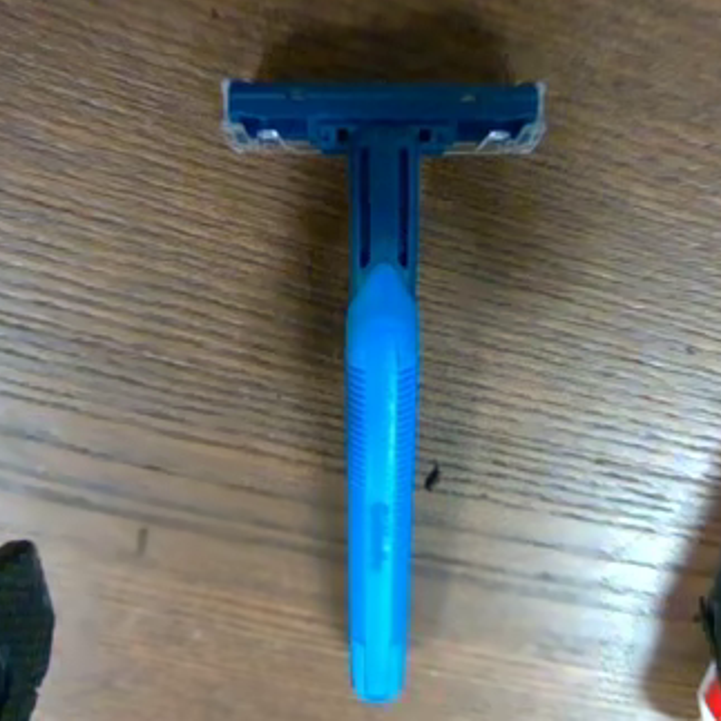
The blue razor at x=391, y=126: offset from the fingertips, in the hand frame? Reply in plain English.
=> Approximately 0.2 centimetres to the right, 5.3 centimetres up and 2.5 centimetres forward.
